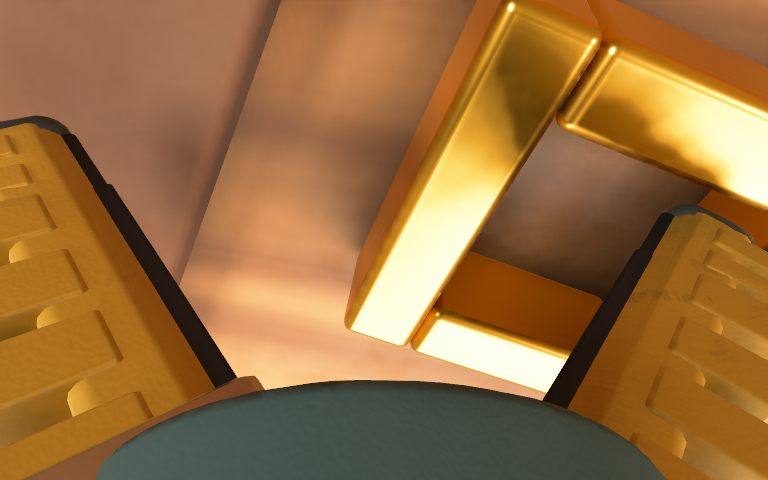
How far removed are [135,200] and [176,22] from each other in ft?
0.163

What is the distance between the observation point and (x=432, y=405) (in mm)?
45

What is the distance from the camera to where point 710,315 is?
3.42 inches

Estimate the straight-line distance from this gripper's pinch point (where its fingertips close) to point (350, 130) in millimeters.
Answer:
37

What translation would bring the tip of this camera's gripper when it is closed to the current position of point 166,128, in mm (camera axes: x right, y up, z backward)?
(-47, 21, -7)

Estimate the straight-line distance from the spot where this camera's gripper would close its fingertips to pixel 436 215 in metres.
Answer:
0.014

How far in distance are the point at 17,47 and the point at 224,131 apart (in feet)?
0.144

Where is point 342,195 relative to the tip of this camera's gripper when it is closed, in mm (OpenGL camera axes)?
(-10, 9, -41)

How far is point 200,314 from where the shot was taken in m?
0.201

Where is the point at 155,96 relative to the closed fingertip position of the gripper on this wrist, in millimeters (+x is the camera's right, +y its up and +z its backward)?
(-47, 27, -2)

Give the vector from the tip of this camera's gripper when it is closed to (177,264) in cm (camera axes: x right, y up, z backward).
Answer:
(-5.6, -1.1, -3.8)

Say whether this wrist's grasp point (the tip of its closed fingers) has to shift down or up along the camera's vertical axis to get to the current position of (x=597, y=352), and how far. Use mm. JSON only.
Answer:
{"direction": "down", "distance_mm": 20}

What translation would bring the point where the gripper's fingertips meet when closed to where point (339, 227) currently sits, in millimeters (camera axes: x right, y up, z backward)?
(-12, 0, -49)

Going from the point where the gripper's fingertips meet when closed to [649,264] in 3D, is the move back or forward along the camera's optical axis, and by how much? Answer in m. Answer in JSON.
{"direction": "back", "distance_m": 0.020}

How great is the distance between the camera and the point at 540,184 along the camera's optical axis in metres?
0.149

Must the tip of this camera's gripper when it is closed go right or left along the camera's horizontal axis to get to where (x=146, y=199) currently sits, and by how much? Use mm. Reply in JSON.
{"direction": "left", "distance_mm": 57}

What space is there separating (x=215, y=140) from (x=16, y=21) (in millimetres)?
44

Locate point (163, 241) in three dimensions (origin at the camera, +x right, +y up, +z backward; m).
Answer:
(-0.058, 0.000, -0.148)

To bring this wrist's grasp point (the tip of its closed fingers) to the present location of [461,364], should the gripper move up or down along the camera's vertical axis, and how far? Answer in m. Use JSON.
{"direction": "down", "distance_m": 0.038}

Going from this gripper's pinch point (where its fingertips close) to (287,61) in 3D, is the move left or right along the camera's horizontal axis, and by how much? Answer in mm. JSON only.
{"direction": "left", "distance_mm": 22}
